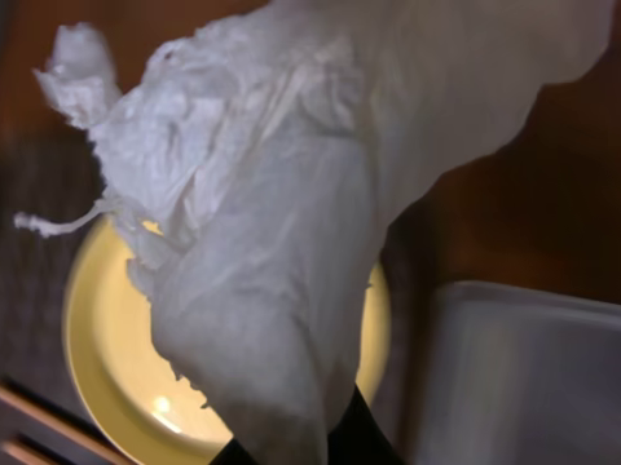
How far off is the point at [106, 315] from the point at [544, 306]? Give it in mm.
269
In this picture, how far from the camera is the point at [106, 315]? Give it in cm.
25.7
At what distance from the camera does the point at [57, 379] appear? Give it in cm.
26.1
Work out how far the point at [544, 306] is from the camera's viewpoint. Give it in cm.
25.7
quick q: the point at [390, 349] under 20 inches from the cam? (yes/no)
Yes.
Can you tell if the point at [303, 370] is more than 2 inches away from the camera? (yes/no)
Yes.
